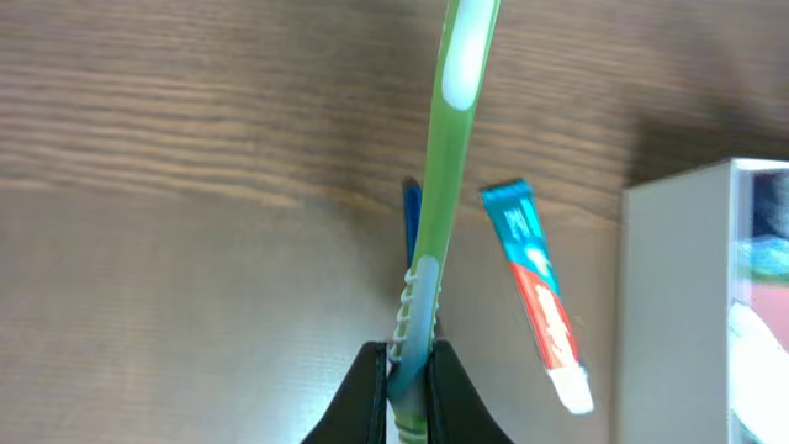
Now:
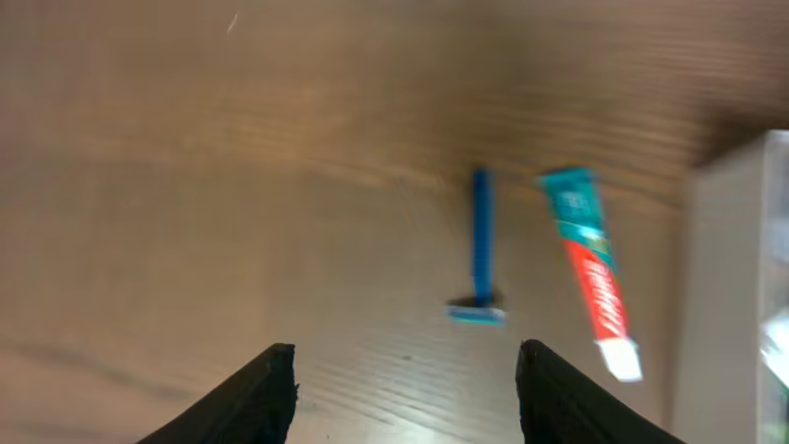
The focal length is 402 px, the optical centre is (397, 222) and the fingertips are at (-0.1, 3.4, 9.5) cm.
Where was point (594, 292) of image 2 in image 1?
[545, 320]
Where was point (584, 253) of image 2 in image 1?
[533, 278]
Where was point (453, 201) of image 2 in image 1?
[376, 223]
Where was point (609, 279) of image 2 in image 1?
[556, 304]
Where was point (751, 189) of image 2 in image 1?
[714, 208]
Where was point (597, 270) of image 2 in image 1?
[546, 296]
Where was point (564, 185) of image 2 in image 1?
[507, 202]
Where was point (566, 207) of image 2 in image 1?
[511, 228]
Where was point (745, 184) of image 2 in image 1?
[706, 202]
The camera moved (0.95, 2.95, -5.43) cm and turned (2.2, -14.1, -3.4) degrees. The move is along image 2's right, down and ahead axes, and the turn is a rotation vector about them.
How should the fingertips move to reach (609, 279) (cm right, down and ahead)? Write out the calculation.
Match in image 1: (556, 304)
Lens distortion: small
Corrected for the turn = (556, 304) rotated by (-2.2, 14.1, 3.4) degrees = (681, 347)
Disparity in x = 681 - 609 = 72 px
Pixels from centre = 681 - 397 = 284 px
Depth = (focal length * move right - pixels from centre * move ahead) / disparity = (402 * 0.95 - 284 * (-5.43)) / 72 = (381.9 - (-1542.12)) / 72 = 1924.02 / 72 = 26.7 cm
Right of the camera = (x - centre x) * depth / focal length = (609 - 397) * 26.7 / 402 = 14.1 cm
Down from the camera = (y - centre y) * depth / focal length = (279 - 222) * 26.7 / 402 = 3.8 cm
From the fingertips = (right, down, depth) - fingertips = (14.1, 3.8, 26.7) - (-0.1, 3.4, 9.5) = (14.2, 0.4, 17.2) cm
Would closing now pinch that exact spot? no
